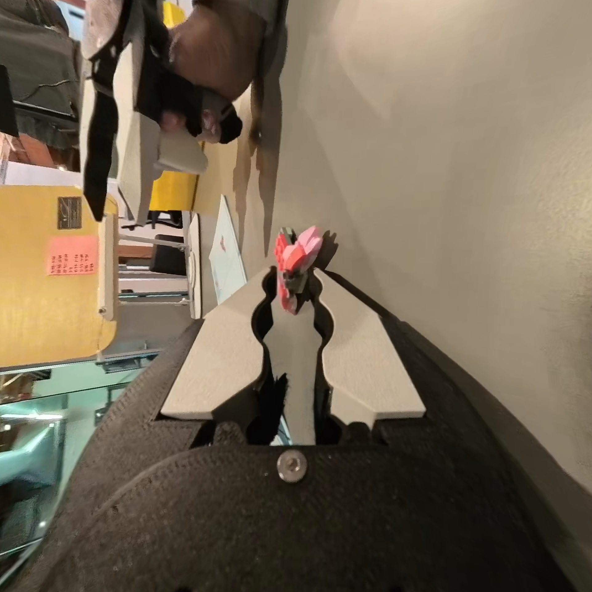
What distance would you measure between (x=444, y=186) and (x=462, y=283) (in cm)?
3.4

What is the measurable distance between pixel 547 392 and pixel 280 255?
130mm

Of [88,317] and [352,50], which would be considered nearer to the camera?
[352,50]

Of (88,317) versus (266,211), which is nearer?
(266,211)

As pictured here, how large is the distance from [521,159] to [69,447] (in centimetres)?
712.4

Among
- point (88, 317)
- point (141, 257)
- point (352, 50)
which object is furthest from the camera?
point (141, 257)

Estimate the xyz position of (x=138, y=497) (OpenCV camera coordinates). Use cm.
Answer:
(-2.9, 3.7, 4.6)

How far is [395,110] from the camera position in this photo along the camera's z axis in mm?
102

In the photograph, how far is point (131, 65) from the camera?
0.481ft

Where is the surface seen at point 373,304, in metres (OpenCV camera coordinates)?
(0.036, 0.004, 0.114)

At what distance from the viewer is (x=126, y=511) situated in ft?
0.144

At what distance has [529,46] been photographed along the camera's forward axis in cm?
6.6

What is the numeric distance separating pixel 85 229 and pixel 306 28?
538mm

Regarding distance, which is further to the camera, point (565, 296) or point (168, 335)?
point (168, 335)

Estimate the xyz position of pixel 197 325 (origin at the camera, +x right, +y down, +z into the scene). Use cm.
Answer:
(-3.7, 1.1, 9.2)

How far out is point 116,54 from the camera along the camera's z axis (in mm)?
159

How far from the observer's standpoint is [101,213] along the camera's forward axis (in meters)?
0.208

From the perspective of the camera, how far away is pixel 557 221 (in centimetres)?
6.2

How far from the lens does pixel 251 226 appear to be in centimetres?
25.0

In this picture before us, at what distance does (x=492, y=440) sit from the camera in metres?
0.072

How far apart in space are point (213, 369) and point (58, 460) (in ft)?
22.916

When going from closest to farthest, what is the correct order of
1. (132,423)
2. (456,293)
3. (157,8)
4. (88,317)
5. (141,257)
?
(132,423) < (456,293) < (157,8) < (88,317) < (141,257)

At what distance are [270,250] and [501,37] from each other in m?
0.166
